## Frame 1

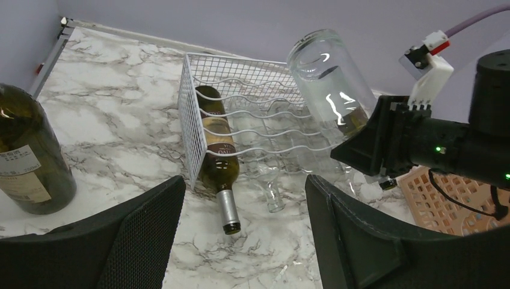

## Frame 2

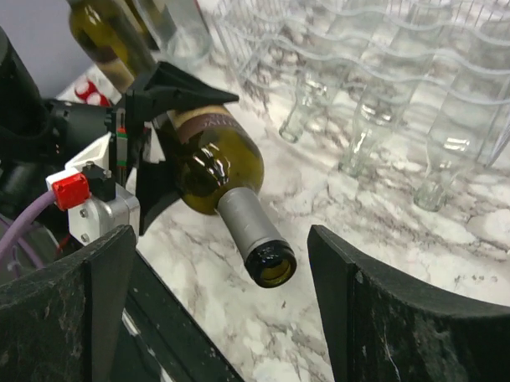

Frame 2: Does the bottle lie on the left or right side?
Left
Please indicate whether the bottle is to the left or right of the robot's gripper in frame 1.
Left
